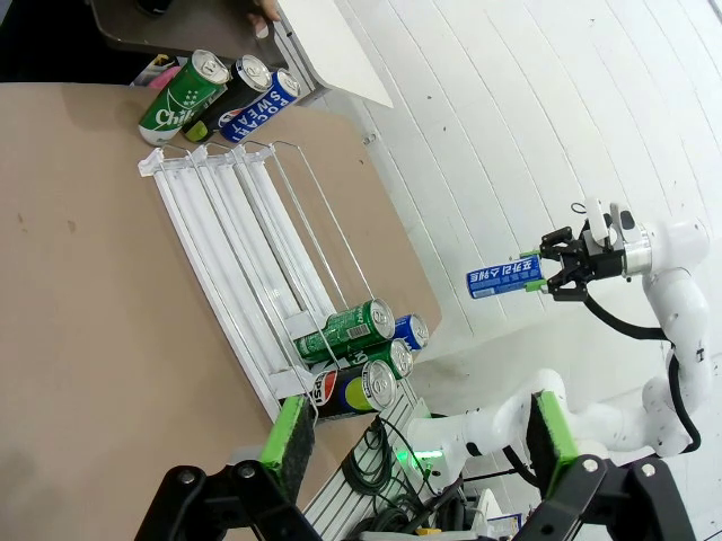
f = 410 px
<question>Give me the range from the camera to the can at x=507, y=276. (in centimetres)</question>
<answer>65.2</answer>
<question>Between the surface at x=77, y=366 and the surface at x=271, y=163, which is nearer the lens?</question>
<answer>surface at x=77, y=366</answer>
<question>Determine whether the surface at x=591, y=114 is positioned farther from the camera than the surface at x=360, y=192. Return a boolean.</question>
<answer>True</answer>
